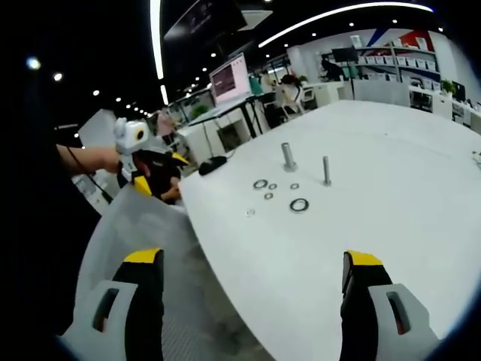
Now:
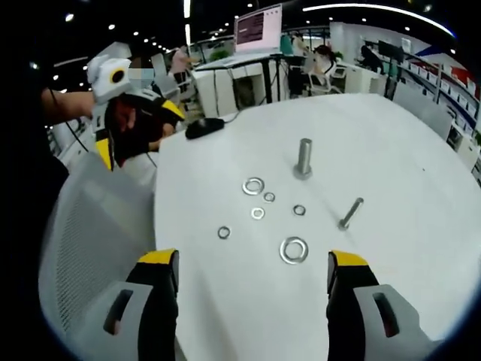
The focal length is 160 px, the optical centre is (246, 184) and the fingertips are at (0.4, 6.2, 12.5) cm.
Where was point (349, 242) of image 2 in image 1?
[334, 191]
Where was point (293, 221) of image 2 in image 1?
[292, 192]
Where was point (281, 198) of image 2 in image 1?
[280, 184]
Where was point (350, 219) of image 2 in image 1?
[327, 175]
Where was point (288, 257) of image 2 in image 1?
[296, 210]
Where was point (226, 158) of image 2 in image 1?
[236, 177]
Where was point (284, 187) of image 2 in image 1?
[281, 178]
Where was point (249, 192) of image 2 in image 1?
[258, 188]
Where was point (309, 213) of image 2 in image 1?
[301, 185]
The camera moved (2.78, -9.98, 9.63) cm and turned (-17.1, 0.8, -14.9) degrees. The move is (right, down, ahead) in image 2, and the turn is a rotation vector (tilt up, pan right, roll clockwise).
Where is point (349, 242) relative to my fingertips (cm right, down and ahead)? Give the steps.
Same point in image 1: (334, 191)
Lens distortion: too large to triangulate
Depth ≈ 16.4 cm
Right of the camera ≈ 13.2 cm
Down from the camera ≈ 7.5 cm
From the fingertips = (right, down, depth) - fingertips = (13.2, 7.5, 16.4) - (0.4, 6.2, 12.5) = (12.8, 1.3, 3.9) cm
Between the fingers? no
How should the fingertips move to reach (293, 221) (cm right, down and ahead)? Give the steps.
Same point in image 1: (292, 192)
Lens distortion: small
Without the rotation = (292, 192) rotated by (17.1, -0.8, 14.9) degrees = (293, 156)
Parallax in y = 156 - 221 = -65 px
Pixels from centre = 156 - 184 = -28 px
Depth = (focal length · move down - pixels from centre · move ahead) / parallax = (160 · (-9.98) - (-28) · 9.63) / (-65) = (-1596.8 - (-269.64)) / (-65) = -1327.16 / (-65) = 20.4 cm
Right of the camera ≈ 6.3 cm
Down from the camera ≈ 5.1 cm
From the fingertips = (right, down, depth) - fingertips = (6.3, 5.1, 20.4) - (0.4, 6.2, 12.5) = (5.9, -1.1, 7.9) cm
Between the fingers? no
